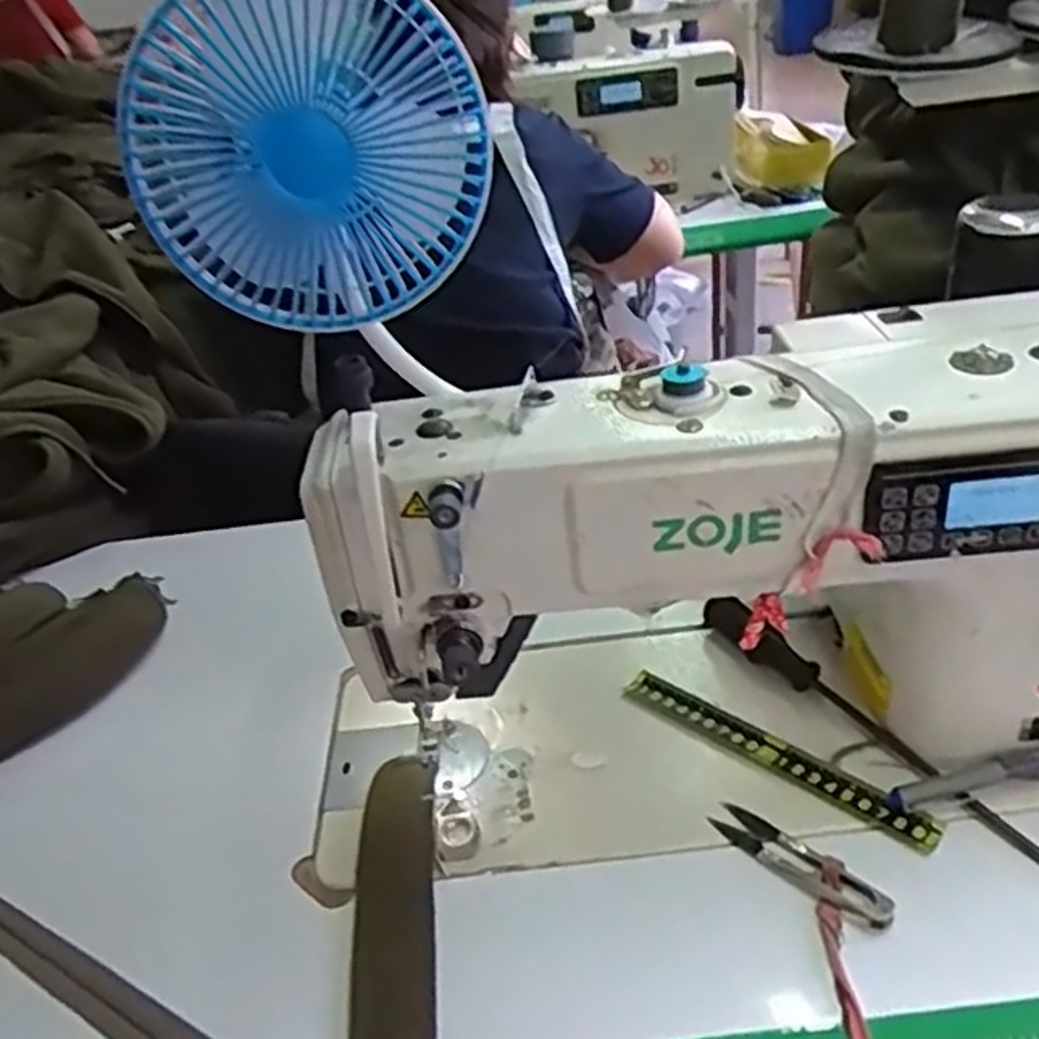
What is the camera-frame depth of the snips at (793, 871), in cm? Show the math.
Edges: (707, 817), (892, 922)
Actual size across the line of sight ≈ 10.8 cm
Size in pixels = √((892 - 707)² + (922 - 817)²) = 213 px
Focal length ≈ 960 px
Distance = focal length · actual size / size in pixels = 960 · 10.8 / 213 = 48.7 cm
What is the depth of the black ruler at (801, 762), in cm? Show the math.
Edges: (632, 679), (941, 841)
Actual size across the line of sight ≈ 20.3 cm
Size in pixels = √((941 - 632)² + (841 - 679)²) = 349 px
Distance = focal length · actual size / size in pixels = 960 · 20.3 / 349 = 55.8 cm
